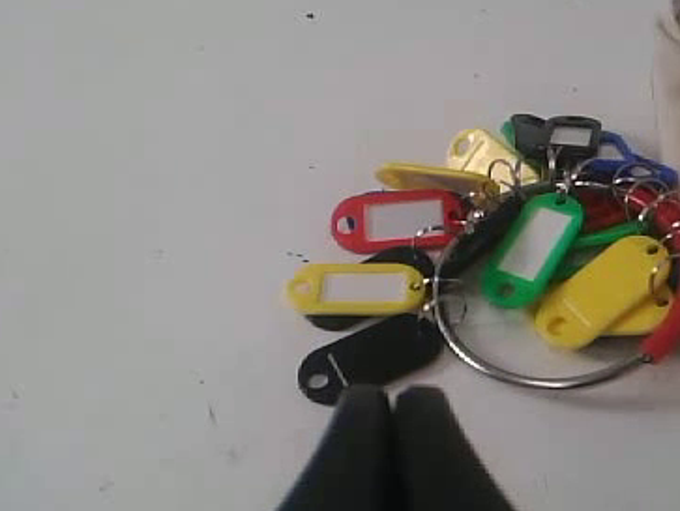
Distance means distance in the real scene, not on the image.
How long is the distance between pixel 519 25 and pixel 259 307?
19.3 centimetres

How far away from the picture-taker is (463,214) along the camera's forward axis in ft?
1.023

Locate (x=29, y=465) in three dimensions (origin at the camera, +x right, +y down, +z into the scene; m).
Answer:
(-0.086, 0.058, 0.265)

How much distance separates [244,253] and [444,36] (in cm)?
15.2

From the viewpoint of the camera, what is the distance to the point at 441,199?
1.040 feet

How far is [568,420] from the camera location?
0.265 metres

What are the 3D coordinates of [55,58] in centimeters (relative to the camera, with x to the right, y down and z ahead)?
(-12.5, -8.7, 40.8)

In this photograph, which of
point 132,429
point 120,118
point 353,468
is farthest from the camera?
point 120,118

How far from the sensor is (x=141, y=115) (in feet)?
1.236

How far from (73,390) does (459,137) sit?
16.0 cm

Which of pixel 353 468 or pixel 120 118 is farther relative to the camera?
pixel 120 118

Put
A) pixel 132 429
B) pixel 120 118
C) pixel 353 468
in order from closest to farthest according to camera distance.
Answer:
pixel 353 468 → pixel 132 429 → pixel 120 118

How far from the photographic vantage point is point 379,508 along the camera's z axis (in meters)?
0.088

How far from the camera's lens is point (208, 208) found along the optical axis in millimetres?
335

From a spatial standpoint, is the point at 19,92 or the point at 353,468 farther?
the point at 19,92

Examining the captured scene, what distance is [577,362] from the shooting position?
10.96 inches

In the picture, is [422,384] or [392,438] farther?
[422,384]

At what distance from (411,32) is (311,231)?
13.2cm

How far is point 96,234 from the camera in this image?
1.079ft

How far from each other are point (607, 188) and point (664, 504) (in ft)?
0.345

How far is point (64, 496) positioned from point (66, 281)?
8.1 centimetres

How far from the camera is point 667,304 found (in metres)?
0.276

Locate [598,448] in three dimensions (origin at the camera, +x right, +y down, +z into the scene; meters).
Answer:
(0.072, 0.054, 0.259)
